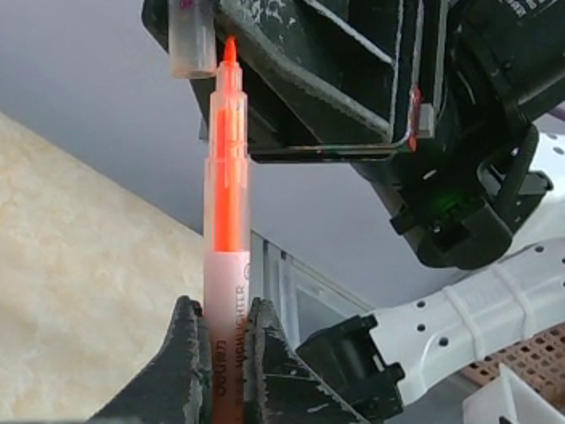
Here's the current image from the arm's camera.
[INFO] the spot at (267, 48)-to-spot at (488, 405) depth gap: 0.662 m
[INFO] lens-to-spot at (158, 219) distance: 0.694 m
[INFO] the spot at (244, 204) range from camera: 0.129 m
[INFO] Euclidean distance the spot at (317, 270) to the spot at (117, 185): 0.302 m
[INFO] more distant: the spot at (358, 330) or the spot at (117, 185): the spot at (117, 185)
[INFO] the spot at (317, 270) camera distance: 0.851 m
[INFO] distance from the spot at (358, 330) to the spot at (267, 48): 0.383 m
